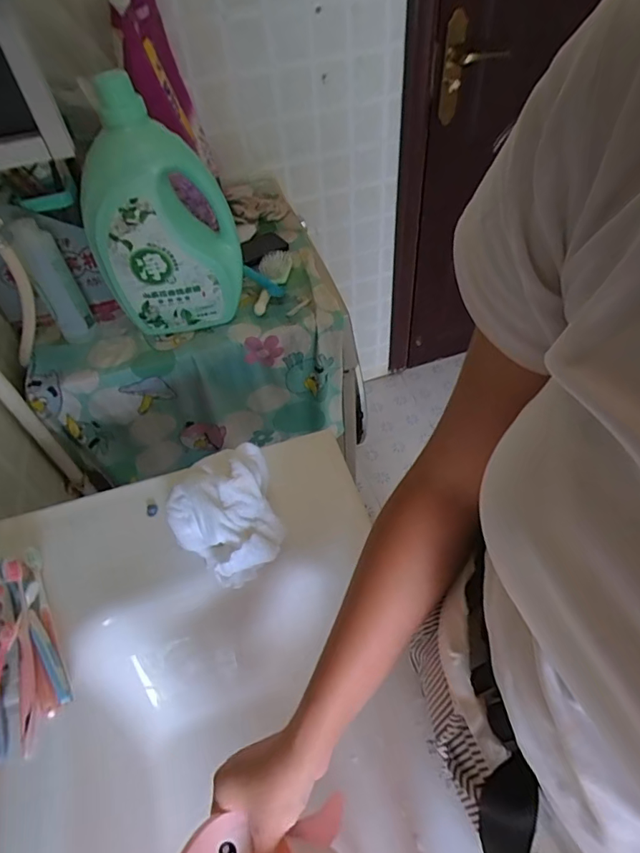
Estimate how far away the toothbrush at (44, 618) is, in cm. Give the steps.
Edges: (26, 554), (62, 704)
True size parallel to the image plane ≈ 16.6 cm
Size in the image = √((62 − 26)² + (704 − 554)²) = 154 px
Focal length ≈ 480 px
Depth = focal length × true size / size in the image = 480 × 16.6 / 154 = 51.7 cm
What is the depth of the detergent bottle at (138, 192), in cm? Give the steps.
Edges: (109, 70), (196, 331)
True size parallel to the image plane ≈ 42.3 cm
Size in the image = √((196 − 109)² + (331 − 70)²) = 275 px
Depth = focal length × true size / size in the image = 480 × 42.3 / 275 = 73.8 cm
